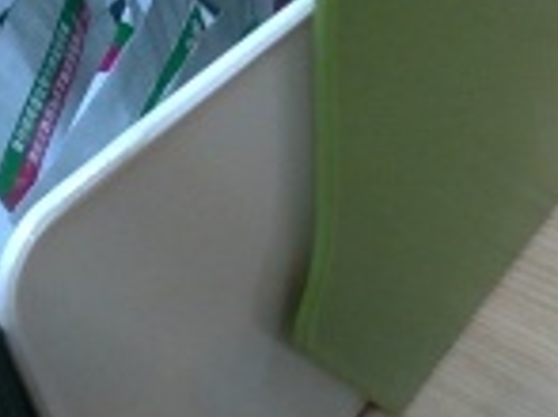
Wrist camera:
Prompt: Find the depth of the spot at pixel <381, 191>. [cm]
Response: 12.6 centimetres

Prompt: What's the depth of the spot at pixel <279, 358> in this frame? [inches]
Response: 5.4 inches

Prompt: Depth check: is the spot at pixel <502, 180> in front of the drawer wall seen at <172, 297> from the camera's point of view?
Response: no

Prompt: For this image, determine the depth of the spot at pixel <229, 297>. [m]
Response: 0.098 metres

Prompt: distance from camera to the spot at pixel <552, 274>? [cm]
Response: 21.2 centimetres

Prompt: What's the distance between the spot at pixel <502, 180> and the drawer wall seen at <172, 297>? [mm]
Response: 105 millimetres

